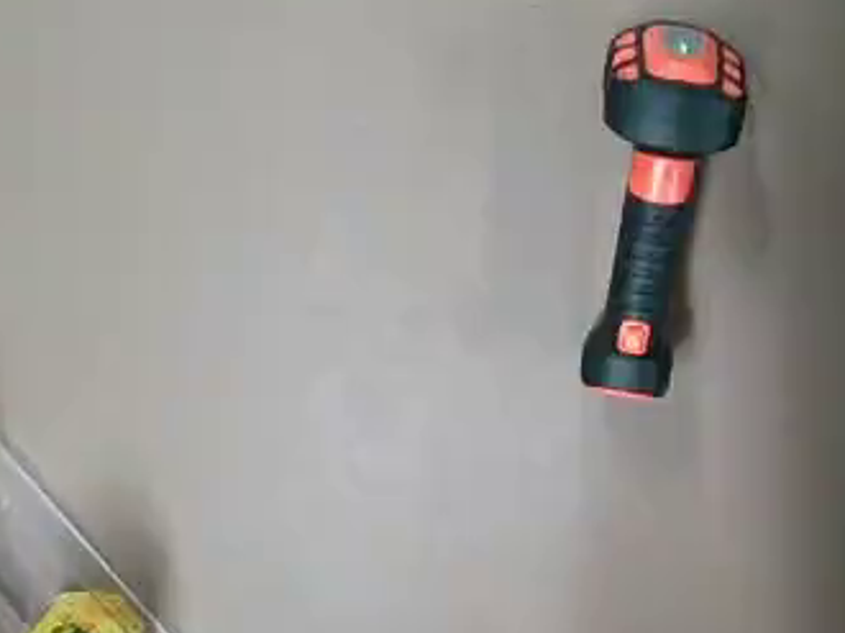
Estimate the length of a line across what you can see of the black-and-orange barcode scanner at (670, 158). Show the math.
Real size ≈ 18.4 cm
Endpoints: (653, 395), (680, 25)
Size in pixels = √((680 - 653)² + (395 - 25)²) = 371 px
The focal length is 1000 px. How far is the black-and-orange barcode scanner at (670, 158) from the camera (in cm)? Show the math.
Distance = focal length · real size / size in pixels = 1000 · 18.4 / 371 = 49.6 cm
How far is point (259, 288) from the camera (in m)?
0.589
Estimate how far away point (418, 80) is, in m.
0.557
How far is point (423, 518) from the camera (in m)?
0.617
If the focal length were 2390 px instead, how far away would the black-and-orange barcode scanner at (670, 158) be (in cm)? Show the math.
Distance = focal length · real size / size in pixels = 2390 · 18.4 / 371 = 118.5 cm
